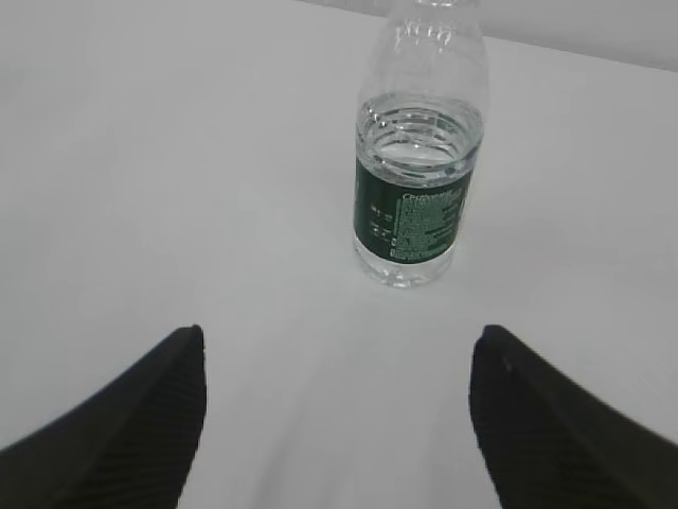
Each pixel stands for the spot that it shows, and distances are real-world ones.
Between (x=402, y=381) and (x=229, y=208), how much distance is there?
158 millimetres

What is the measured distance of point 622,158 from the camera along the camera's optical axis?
0.371 metres

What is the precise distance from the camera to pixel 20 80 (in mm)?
434

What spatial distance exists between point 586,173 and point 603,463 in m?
0.331

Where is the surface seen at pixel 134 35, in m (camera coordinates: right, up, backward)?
(-0.191, 0.184, -0.483)

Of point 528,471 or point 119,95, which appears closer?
point 528,471

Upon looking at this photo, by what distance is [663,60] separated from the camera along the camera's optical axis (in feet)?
1.567

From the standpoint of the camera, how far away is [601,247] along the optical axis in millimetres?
316

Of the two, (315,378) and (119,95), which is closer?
(315,378)

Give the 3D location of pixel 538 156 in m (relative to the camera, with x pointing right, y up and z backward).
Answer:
(0.141, 0.056, -0.373)

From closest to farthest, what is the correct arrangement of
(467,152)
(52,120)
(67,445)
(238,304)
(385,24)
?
(67,445) → (467,152) → (238,304) → (52,120) → (385,24)

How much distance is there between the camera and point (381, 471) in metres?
0.228

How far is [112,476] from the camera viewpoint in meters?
0.072

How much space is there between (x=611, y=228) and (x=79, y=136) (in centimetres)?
37.2

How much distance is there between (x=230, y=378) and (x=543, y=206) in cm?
22.3

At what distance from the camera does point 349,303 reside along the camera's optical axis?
0.952ft

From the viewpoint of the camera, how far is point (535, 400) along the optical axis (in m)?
0.088
